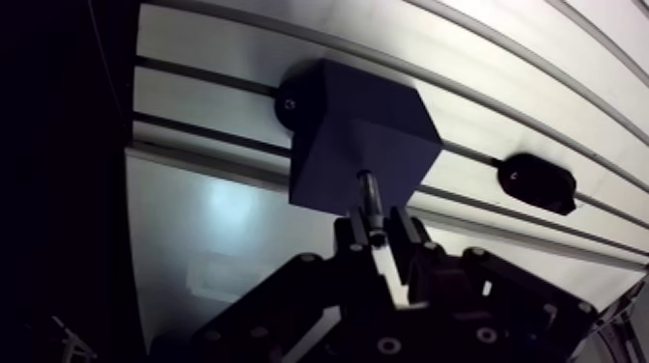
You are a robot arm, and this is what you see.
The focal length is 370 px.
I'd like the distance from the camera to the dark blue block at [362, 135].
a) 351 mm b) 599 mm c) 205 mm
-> c
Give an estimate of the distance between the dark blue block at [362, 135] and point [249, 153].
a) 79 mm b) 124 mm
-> b
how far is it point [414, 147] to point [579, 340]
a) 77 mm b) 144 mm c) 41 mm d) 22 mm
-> b
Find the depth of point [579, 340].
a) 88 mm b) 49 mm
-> a
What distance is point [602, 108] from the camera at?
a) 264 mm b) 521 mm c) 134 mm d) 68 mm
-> a
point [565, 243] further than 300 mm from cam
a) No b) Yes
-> b
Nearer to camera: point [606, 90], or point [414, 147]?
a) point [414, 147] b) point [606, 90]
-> a
